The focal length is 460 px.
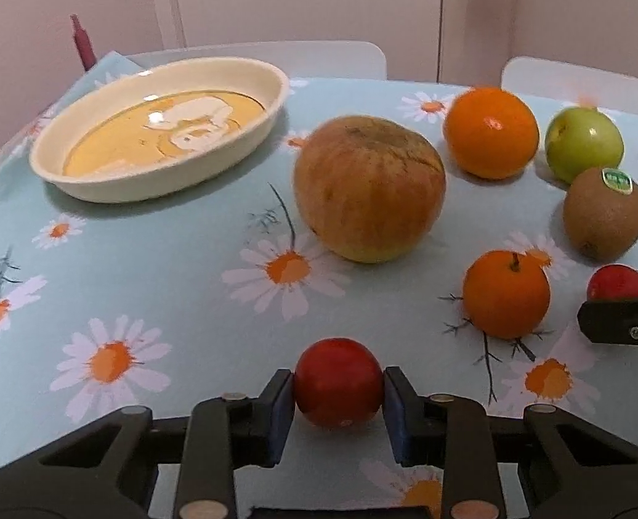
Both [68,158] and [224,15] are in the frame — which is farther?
[224,15]

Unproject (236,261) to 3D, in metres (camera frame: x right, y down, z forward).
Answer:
(-0.043, 0.001, 0.235)

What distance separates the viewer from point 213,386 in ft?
0.59

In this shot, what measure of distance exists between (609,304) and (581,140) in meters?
0.14

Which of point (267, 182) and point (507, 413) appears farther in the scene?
point (267, 182)

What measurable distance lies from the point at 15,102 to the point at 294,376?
36.67 inches

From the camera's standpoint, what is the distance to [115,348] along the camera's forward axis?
0.650 feet

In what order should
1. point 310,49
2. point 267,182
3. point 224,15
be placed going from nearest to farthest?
point 267,182 → point 310,49 → point 224,15

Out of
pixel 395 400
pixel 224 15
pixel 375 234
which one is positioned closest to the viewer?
pixel 395 400

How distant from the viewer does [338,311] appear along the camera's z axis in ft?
0.67

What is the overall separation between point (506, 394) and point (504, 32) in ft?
3.95

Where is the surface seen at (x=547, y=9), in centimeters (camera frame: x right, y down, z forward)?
(43.9, -49.5, 72.2)

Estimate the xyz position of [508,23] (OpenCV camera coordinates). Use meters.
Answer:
(0.502, -0.643, 1.046)

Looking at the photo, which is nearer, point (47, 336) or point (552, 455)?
point (552, 455)

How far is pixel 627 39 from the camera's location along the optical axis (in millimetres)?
410

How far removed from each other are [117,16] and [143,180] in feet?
3.52

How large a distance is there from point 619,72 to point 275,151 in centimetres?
44.8

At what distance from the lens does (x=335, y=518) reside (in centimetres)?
5.9

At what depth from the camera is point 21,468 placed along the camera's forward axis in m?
0.06

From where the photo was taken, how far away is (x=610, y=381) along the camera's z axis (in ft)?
0.54

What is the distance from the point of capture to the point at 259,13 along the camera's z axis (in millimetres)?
1174

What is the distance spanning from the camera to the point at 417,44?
45.31 inches

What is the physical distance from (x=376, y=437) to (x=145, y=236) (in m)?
0.17
